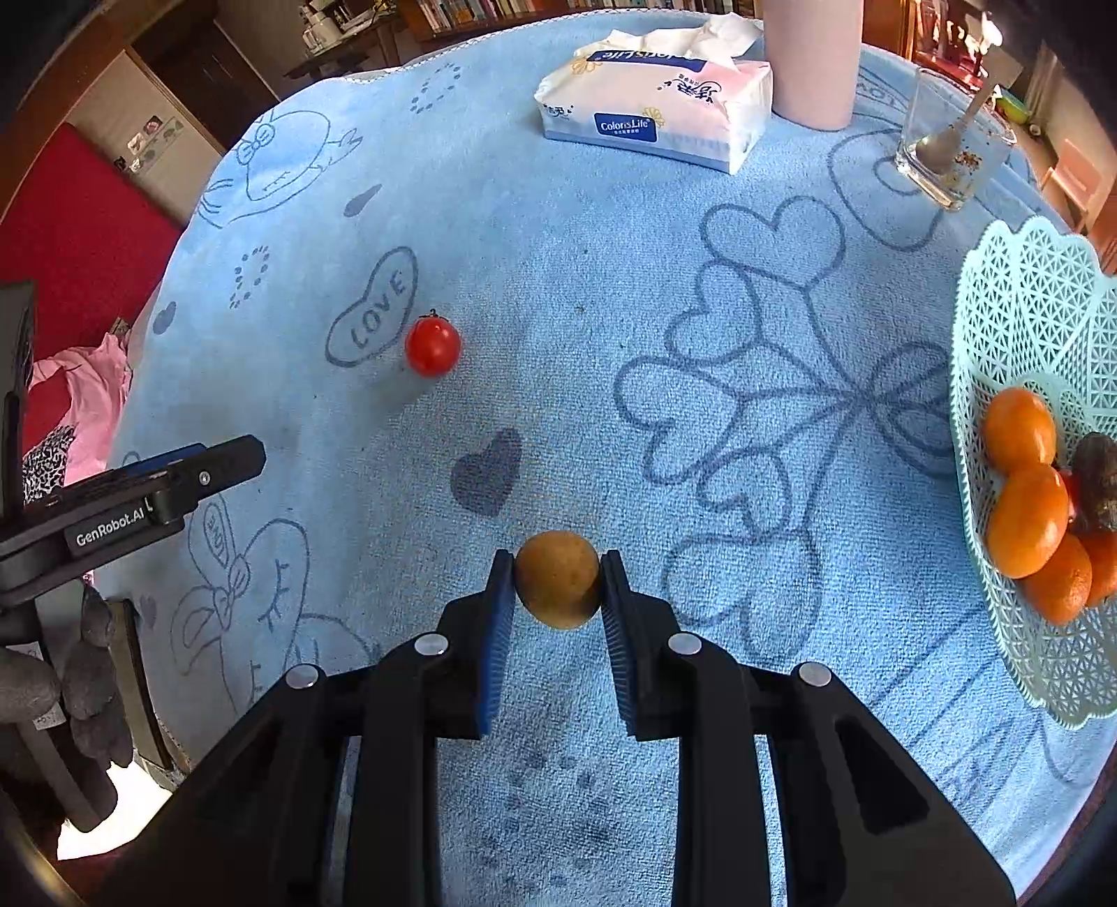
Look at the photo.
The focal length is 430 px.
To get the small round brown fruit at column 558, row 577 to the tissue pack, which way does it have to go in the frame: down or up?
up

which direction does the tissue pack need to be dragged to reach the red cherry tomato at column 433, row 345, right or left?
left

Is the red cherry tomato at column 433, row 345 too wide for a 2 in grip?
No

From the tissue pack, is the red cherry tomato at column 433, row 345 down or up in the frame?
down

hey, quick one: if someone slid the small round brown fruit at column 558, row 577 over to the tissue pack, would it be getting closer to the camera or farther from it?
farther

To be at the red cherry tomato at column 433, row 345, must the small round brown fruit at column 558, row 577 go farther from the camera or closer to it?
farther

